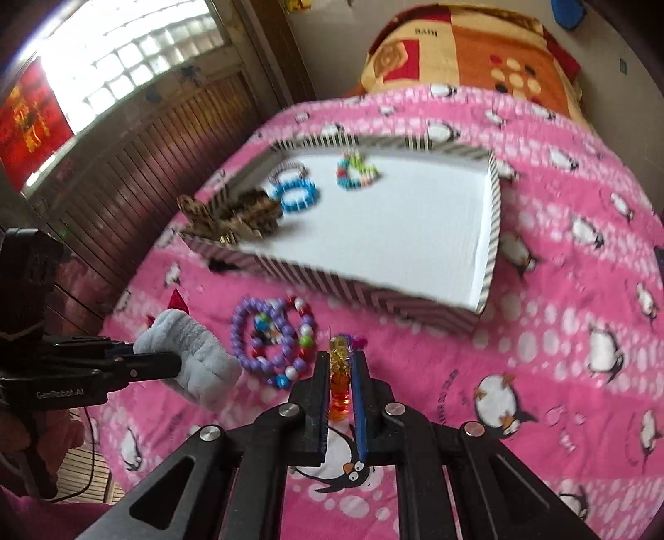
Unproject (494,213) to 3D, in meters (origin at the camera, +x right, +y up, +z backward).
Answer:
(0.137, 0.069, -0.180)

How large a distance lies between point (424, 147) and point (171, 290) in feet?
1.217

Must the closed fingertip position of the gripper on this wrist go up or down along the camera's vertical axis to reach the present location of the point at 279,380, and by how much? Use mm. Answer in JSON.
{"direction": "down", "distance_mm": 28}

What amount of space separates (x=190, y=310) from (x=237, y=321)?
81mm

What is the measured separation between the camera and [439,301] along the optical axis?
14.3 cm

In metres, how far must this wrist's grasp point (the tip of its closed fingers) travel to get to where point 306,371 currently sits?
0.062

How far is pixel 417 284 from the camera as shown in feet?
0.648

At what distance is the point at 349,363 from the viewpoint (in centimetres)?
11.2

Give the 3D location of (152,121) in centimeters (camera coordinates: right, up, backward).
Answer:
(-39.7, 37.6, -35.3)

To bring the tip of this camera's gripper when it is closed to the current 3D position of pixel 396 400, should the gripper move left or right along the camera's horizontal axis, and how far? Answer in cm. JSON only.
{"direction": "right", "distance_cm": 4.1}

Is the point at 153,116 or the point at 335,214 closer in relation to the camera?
the point at 335,214

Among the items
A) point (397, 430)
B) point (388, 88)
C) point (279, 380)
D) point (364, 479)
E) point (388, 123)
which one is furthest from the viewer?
point (388, 88)

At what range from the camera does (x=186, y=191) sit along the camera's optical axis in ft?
1.698

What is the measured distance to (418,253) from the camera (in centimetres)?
21.3

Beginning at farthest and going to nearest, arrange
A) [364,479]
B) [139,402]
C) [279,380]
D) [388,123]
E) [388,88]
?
[388,88] → [388,123] → [139,402] → [279,380] → [364,479]

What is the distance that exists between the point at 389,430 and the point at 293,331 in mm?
141

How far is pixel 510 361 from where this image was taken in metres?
0.146

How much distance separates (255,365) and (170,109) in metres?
0.600

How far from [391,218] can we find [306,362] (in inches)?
6.26

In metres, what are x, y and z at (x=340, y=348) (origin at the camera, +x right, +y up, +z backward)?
(0.003, -0.026, -0.121)

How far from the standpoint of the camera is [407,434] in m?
0.066

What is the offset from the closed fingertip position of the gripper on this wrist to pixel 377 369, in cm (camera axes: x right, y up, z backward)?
(2.9, -1.6, -4.3)

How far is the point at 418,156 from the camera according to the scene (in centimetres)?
28.3

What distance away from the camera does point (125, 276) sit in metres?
0.424

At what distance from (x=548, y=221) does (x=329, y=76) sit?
0.814m

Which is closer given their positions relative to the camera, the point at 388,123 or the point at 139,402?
the point at 139,402

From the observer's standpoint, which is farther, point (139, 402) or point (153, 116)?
point (153, 116)
